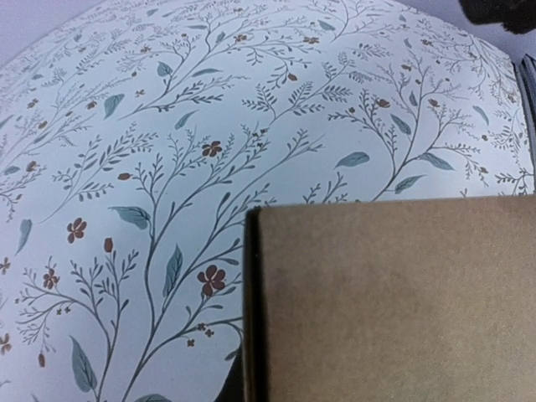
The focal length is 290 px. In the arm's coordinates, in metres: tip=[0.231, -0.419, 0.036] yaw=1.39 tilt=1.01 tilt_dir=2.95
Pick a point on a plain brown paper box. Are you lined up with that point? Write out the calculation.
Plain brown paper box: pixel (378, 301)
Where the gripper would land if lowered straight down: (266, 344)
Gap right in the image ≈ 0.018 m
Gap up in the image ≈ 0.002 m
Image right, in the arm's axes = (cos(yaw), sin(yaw)) = (cos(1.39), sin(1.39)) = (0.180, 0.984)
Image up, in the arm's axes = (-sin(yaw), cos(yaw)) = (-0.984, 0.180)
Move = gap right × image right + gap up × image up = 0.018 × (0.180, 0.984) + 0.002 × (-0.984, 0.180) = (0.001, 0.018) m
Goal = tip + move = (0.231, -0.419) + (0.001, 0.018) = (0.232, -0.401) m
Distance to move = √(0.001² + 0.018²) = 0.018 m
Lined up (within 0.02 m)? 0.018 < 0.02, so yes
